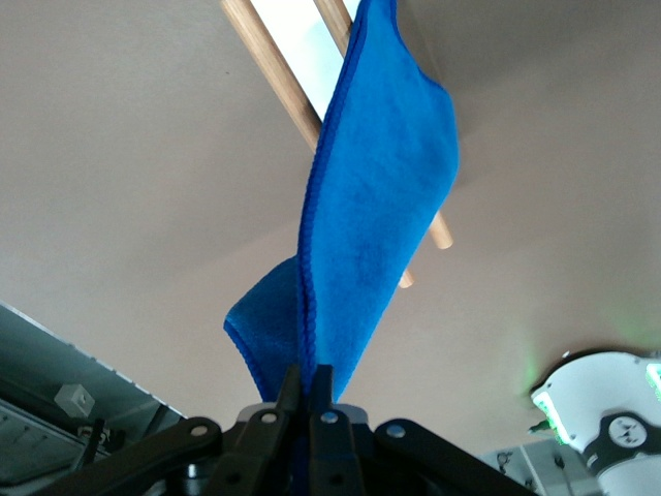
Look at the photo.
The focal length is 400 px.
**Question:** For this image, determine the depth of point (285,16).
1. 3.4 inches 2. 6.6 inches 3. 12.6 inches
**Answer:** 3

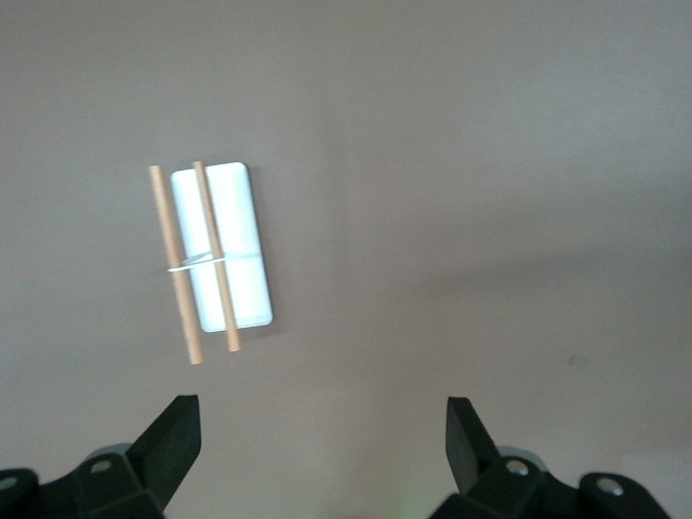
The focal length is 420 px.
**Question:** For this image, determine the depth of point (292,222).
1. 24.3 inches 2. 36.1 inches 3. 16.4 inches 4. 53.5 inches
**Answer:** 1

